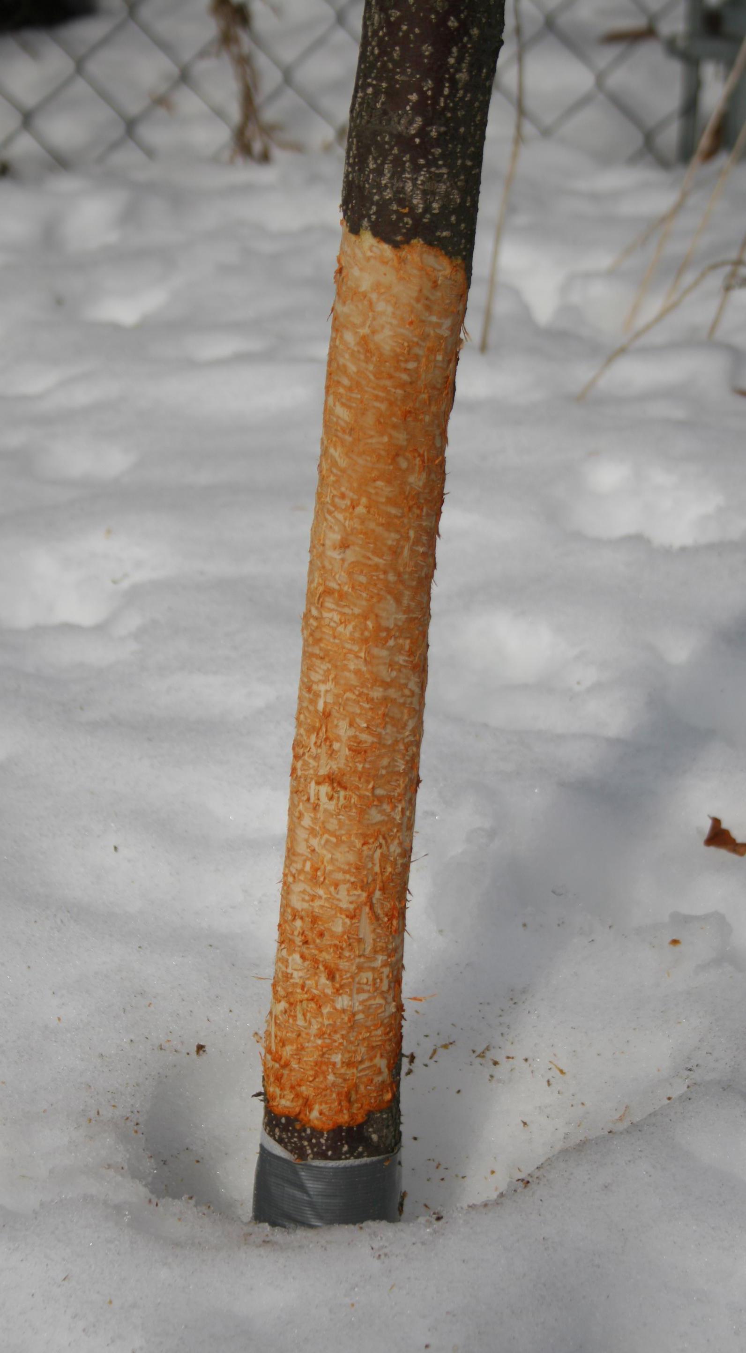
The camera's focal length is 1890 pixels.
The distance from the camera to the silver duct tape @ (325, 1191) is 83.6 centimeters.
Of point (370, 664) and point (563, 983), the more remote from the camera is point (563, 983).
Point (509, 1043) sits 94.7 centimeters from the camera.
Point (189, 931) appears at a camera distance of 99.0 centimeters.
